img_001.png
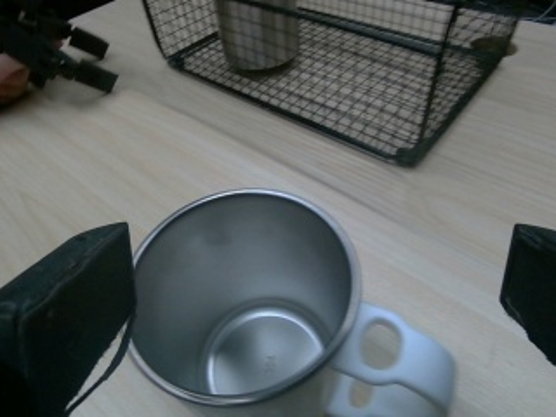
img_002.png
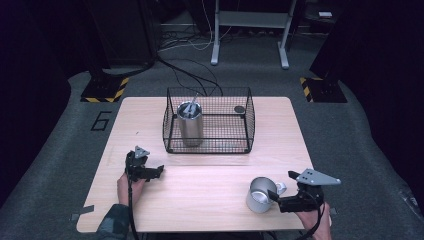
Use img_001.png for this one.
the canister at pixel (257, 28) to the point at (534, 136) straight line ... 0.271 metres
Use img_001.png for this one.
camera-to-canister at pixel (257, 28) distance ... 0.371 metres
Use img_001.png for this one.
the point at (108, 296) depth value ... 0.074 metres
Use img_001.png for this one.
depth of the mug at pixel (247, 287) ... 0.222 metres
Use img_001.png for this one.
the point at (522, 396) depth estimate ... 0.194 metres
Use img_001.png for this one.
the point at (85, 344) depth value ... 0.068 metres
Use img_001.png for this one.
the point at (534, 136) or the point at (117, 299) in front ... the point at (117, 299)
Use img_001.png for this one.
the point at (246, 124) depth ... 0.364 metres
